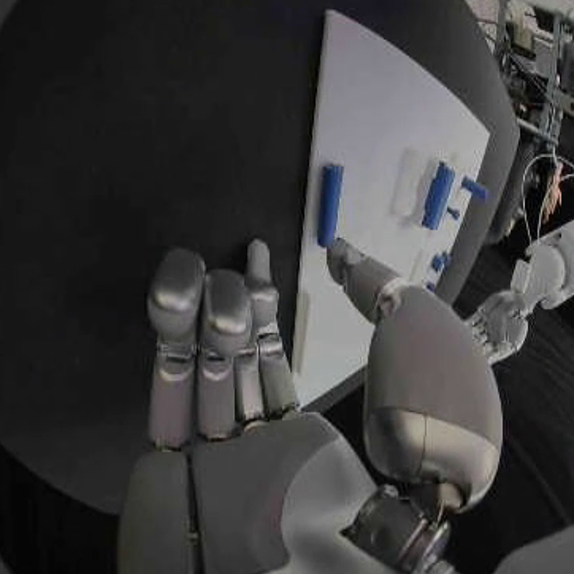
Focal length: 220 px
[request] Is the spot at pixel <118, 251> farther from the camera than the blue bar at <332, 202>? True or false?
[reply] False
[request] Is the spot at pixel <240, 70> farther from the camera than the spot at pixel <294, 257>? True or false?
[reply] False
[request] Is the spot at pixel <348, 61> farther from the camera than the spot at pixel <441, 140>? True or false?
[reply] False
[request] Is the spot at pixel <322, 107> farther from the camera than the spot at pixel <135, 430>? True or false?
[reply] False
